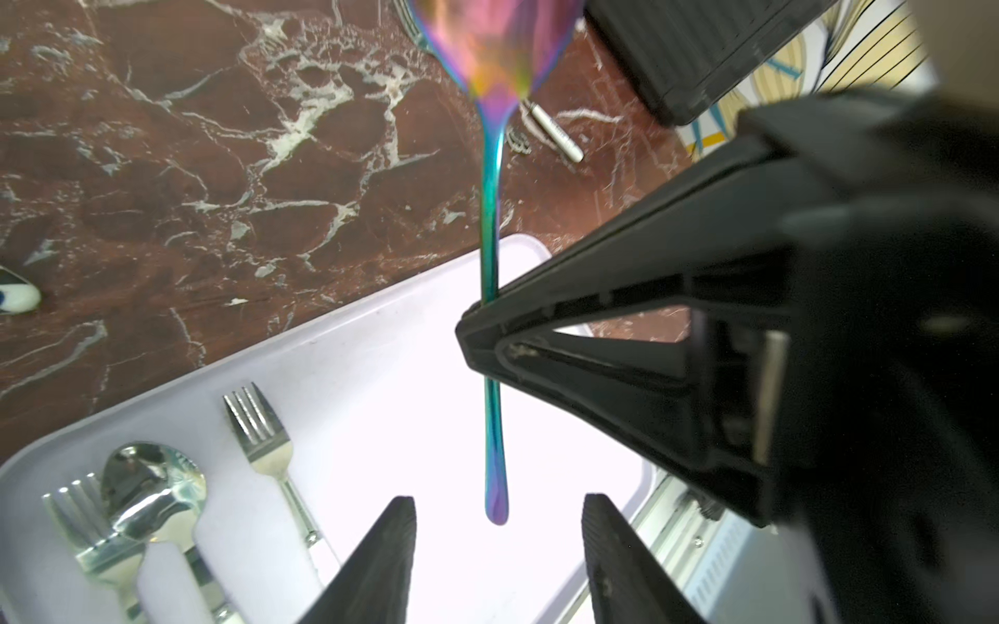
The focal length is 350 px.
The fingertips would draw level with the rainbow spoon located at x=490, y=216 after a forward move of 3.4 cm.
The left/right gap between the gripper fingers and the rainbow spoon located at x=490, y=216 measures 0.2 cm to the left.
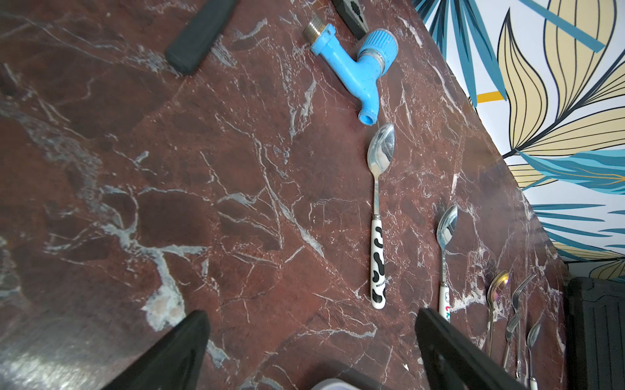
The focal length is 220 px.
The fingertips would draw level with the cow-patterned handle located at x=378, y=216 after a forward move of 13.7 cm.
The left/right gap between the gripper fingers and the cow-patterned handle located at x=378, y=216 measures 7.1 cm to the right.
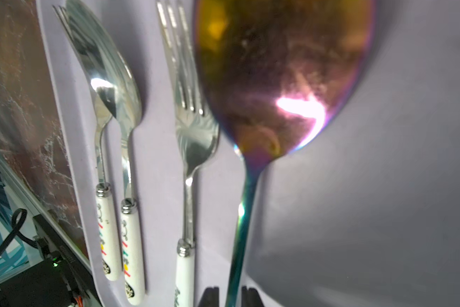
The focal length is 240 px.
The fingertips would draw level with the fork located at x=193, y=131 after a forward move of 2.7 cm.
The left/right gap between the gripper fingers and the tray located at x=445, y=212 measures 5.0 cm to the right.
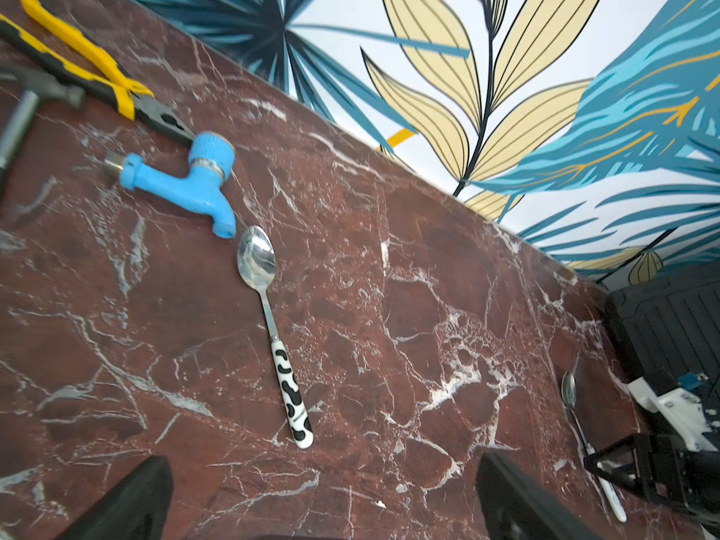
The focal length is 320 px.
The fingertips would draw level with the black-and-white handle located at x=291, y=393 after a forward move of 13.5 cm.
The left/right gap between the gripper fingers and the black-and-white handle located at x=291, y=393 measures 2.6 cm to the left.
